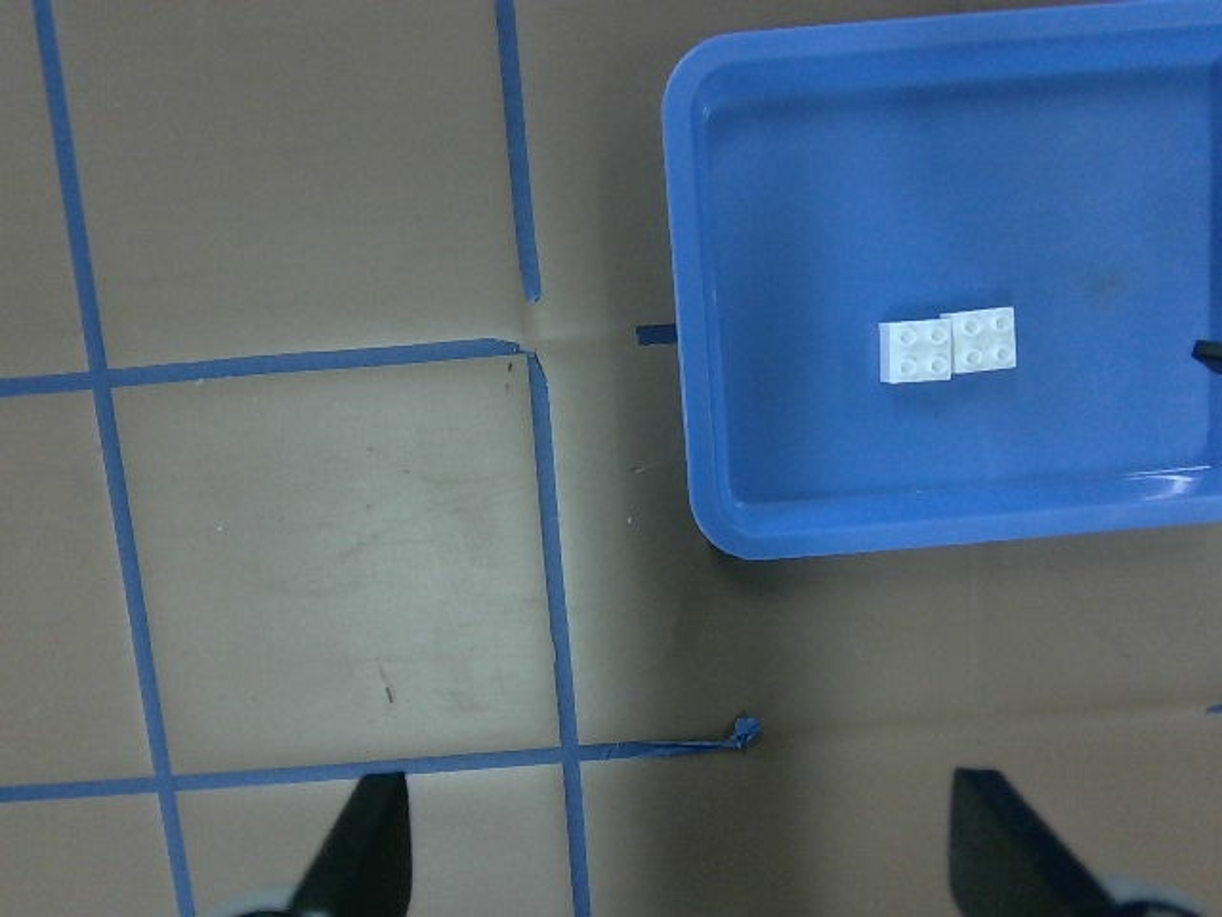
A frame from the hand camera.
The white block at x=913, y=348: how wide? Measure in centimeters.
About 3.7 centimeters.
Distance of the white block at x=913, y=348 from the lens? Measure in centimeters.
I'd say 46.7 centimeters.
